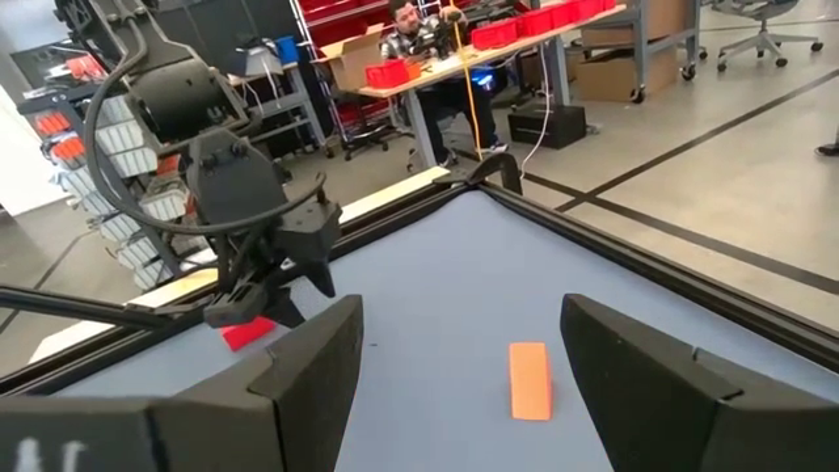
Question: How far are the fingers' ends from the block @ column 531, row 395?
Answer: approx. 25.2 centimetres

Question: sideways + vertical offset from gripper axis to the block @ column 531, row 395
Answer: right 7.4 centimetres, down 17.2 centimetres

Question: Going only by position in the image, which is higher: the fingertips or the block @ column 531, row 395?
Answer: the fingertips

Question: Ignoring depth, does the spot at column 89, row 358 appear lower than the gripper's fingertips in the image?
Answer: yes

